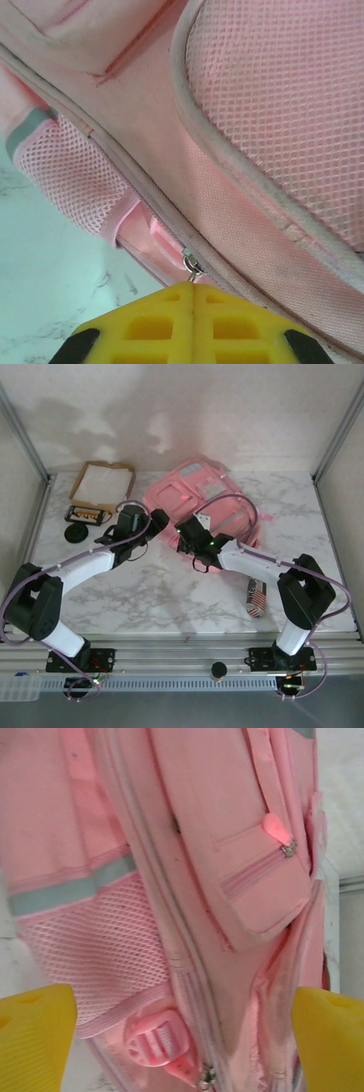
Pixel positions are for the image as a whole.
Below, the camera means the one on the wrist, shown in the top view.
**Question:** Given the spot at pixel 190,218 and the spot at pixel 116,178, return the one closer to the camera.
**Answer:** spot at pixel 190,218

**Question:** what is distance between the spot at pixel 213,228 and the spot at pixel 155,183
Report lengths in millimeters. Digits only.
**Answer:** 29

**Question:** Using depth, how far is the spot at pixel 129,105 from the spot at pixel 211,265, in millimeters? Digits only.
**Answer:** 70

**Question:** What's the camera depth reading for the spot at pixel 213,228, in millimeters? Digits only.
**Answer:** 109

**Question:** In this picture, how far from the camera is the spot at pixel 155,183, in millimeters? Digits only.
**Answer:** 119

**Question:** How far do you reckon the spot at pixel 253,305 is from the spot at pixel 190,218, in millimeters? Digits only.
**Answer:** 46

